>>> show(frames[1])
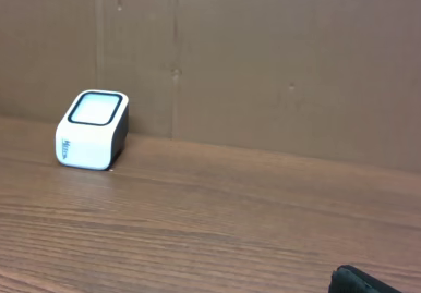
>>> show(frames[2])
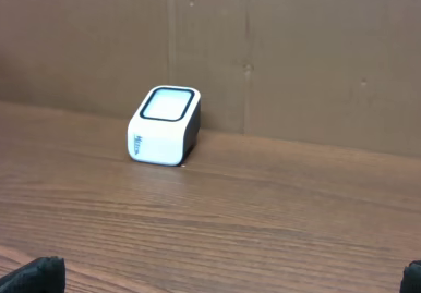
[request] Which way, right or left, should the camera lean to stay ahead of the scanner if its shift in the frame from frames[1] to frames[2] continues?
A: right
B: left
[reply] A
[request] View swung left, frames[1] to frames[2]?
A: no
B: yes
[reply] B
